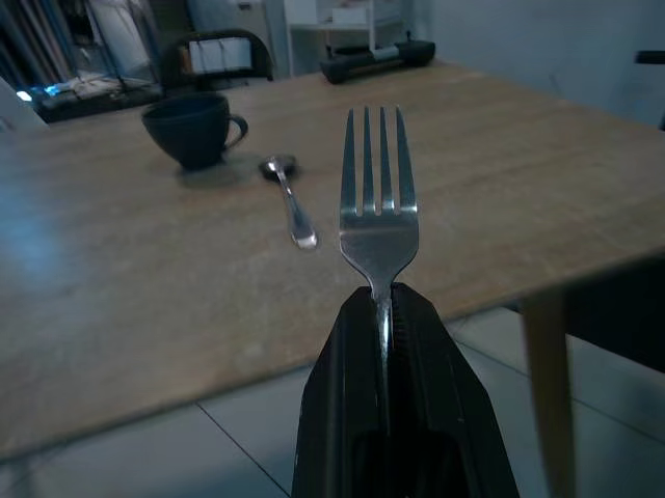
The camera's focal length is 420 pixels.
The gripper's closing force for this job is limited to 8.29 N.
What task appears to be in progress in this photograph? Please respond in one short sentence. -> The gripper appears to be handling a fork at a table.
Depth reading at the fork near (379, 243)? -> 12.1 centimeters.
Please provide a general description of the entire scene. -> A dark gripper holds a metal fork upright in front of a light brown table. A dark cup and a spoon rest on the table, with a dark bar-like object towards its far end. The room is dimly lit and has a pale tiled floor, with a chair and a white shelving unit in the background.
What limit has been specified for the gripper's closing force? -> 8.29 N
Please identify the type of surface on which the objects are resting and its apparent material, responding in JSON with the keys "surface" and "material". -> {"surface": "table", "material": "wood or wood-look"}
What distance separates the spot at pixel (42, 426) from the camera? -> 19.3 centimeters.
